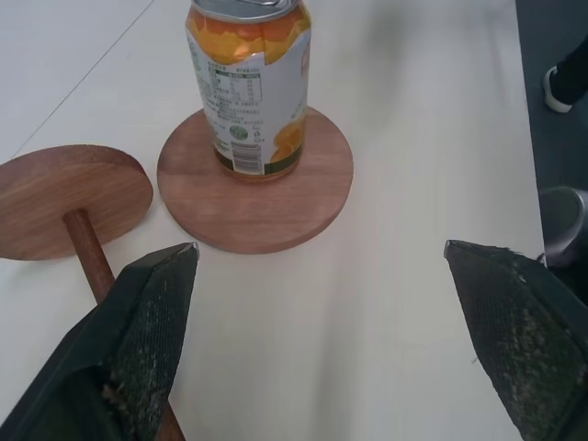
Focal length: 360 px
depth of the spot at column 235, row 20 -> 16.2cm
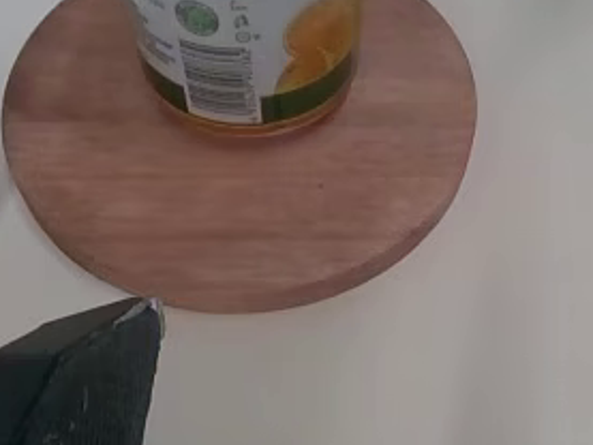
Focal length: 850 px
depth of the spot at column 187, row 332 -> 23.0cm
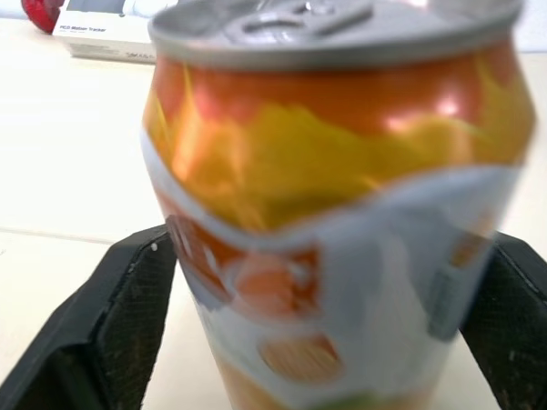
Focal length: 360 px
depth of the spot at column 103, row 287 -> 6.4cm
